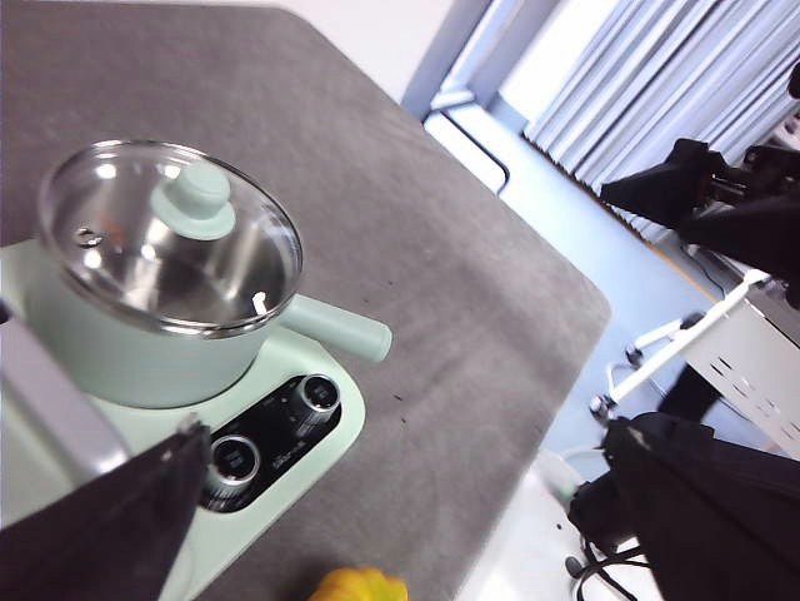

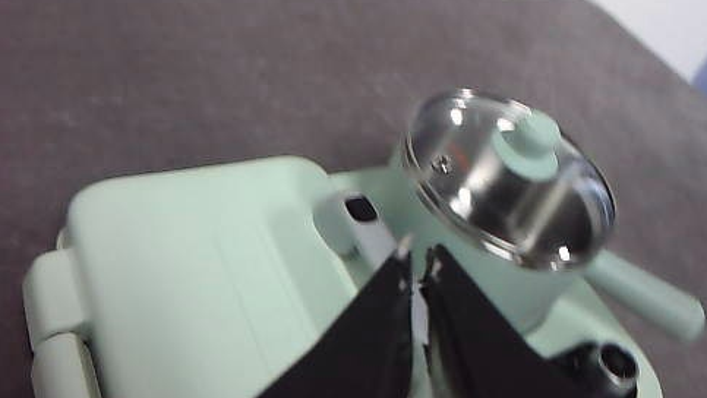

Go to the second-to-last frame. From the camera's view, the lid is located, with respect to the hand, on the left.
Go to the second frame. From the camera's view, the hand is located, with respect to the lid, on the left.
